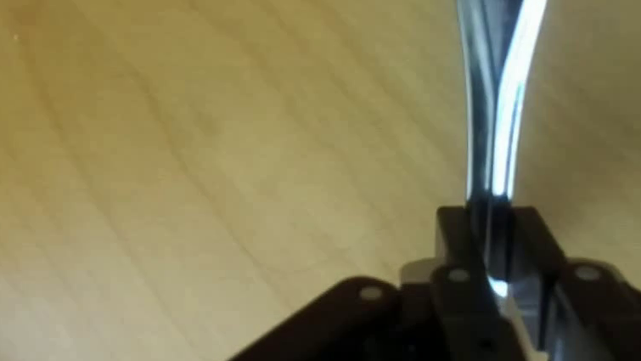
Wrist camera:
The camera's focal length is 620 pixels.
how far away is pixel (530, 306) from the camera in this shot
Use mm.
~143 mm.
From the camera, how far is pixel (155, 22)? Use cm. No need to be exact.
~23 cm.
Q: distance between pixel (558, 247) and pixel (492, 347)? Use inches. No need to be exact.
~2 in.
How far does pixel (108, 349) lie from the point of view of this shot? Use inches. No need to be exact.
~11 in.
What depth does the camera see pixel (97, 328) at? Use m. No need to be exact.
~0.28 m.
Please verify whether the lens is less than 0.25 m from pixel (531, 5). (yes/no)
Yes.
